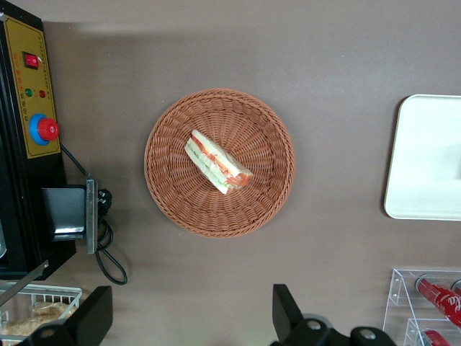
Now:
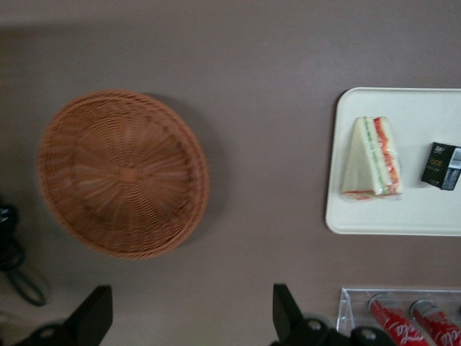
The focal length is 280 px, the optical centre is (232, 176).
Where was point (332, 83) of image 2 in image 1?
[395, 90]
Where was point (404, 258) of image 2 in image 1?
[448, 242]
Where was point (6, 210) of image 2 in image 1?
[104, 194]
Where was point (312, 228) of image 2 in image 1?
[371, 214]
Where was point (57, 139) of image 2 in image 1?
[164, 130]
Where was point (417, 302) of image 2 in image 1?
[458, 281]
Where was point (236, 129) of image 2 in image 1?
[313, 126]
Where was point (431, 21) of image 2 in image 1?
out of view
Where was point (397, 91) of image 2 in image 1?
[449, 98]
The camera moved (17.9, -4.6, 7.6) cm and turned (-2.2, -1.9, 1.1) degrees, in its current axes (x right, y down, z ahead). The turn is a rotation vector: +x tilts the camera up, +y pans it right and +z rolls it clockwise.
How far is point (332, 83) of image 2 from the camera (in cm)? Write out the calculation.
Same point in image 1: (395, 90)
Lens distortion: small
With the camera's turn undone = (395, 90) rotated by (2.2, 1.9, -1.1) degrees = (408, 73)
Disparity in x = 408 − 332 = 76 px
Pixels from centre = 408 − 232 = 176 px
Depth = (focal length × move right − pixels from centre × move ahead) / disparity = (280 × 17.9 − 176 × 7.6) / 76 = (5012 − 1337.6) / 76 = 3674.4 / 76 = 48.3 cm
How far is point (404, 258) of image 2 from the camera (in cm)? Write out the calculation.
Same point in image 1: (448, 242)
Lens distortion: small
With the camera's turn undone = (448, 242) rotated by (2.2, 1.9, -1.1) degrees = (463, 228)
Disparity in x = 463 − 404 = 59 px
Pixels from centre = 463 − 232 = 231 px
Depth = (focal length × move right − pixels from centre × move ahead) / disparity = (280 × 17.9 − 231 × 7.6) / 59 = (5012 − 1755.6) / 59 = 3256.4 / 59 = 55.2 cm
